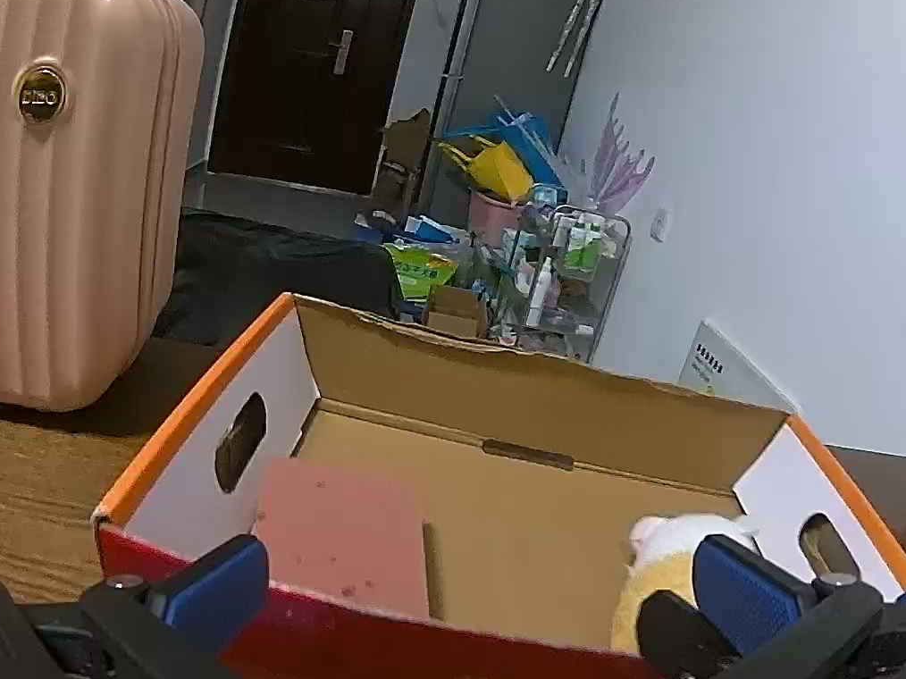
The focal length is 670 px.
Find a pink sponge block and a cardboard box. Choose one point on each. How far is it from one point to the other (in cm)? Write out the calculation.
Pink sponge block: pixel (339, 532), depth ≈ 25.6 cm
Cardboard box: pixel (453, 310), depth ≈ 211.3 cm
Difference in the image plane ≈ 27.6 cm
Depth difference = 211.3 - 25.6 = 185.7 cm
Distance = √(difference in the image plane² + depth difference²) = √(27.6² + 185.7²) = 187.7 cm
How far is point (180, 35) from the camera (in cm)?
28.9
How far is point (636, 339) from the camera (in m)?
1.766
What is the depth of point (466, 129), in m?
2.631
